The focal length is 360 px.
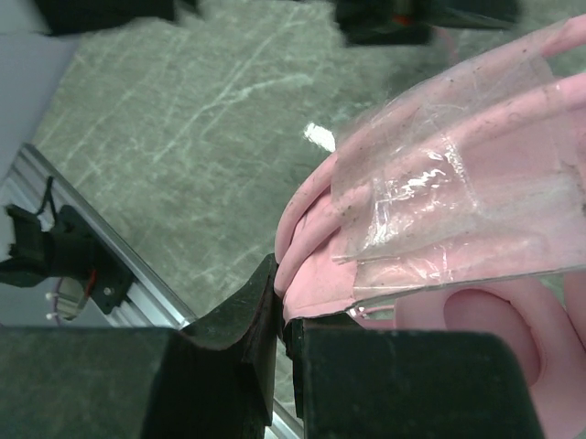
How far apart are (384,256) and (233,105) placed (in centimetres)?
41.8

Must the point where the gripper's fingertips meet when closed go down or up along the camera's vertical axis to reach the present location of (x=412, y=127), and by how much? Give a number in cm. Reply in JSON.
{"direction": "up", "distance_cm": 3.9}

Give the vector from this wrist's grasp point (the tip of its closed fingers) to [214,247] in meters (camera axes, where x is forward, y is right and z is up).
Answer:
(0.290, -0.098, -0.018)

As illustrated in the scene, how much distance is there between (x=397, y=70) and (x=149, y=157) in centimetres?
35.1

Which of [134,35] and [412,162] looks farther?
[134,35]

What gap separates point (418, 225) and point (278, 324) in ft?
0.171

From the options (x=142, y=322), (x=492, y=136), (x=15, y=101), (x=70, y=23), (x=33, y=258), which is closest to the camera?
(x=492, y=136)

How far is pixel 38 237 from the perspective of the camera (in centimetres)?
44.2

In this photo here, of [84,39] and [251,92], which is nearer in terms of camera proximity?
[251,92]

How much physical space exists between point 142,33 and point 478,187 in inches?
24.57

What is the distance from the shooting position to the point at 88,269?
50.9 cm

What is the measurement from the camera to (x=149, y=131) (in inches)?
20.39

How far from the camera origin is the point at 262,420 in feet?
0.253

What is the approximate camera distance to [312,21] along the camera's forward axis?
42.1 centimetres

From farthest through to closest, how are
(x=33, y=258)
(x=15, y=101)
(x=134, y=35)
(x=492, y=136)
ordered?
(x=15, y=101), (x=134, y=35), (x=33, y=258), (x=492, y=136)

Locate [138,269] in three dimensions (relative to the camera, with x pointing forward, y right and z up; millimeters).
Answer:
(489, -220, -71)

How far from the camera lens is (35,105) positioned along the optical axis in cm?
64.1

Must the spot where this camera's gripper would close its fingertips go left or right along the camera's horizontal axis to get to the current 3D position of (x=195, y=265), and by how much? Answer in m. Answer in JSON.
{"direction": "left", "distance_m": 0.125}

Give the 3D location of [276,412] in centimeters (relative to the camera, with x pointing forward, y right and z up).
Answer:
(10.6, -0.7, -5.8)

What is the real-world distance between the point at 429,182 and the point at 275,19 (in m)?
0.442

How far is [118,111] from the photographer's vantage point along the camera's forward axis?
55.5 centimetres

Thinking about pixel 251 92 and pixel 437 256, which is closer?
pixel 437 256

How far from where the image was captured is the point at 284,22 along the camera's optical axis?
17.26 inches

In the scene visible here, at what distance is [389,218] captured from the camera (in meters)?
0.080

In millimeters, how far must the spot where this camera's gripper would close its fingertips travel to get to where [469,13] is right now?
179

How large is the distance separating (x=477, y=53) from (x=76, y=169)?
591mm

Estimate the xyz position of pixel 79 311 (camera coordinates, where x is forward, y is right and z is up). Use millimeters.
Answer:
(524, -324, -138)
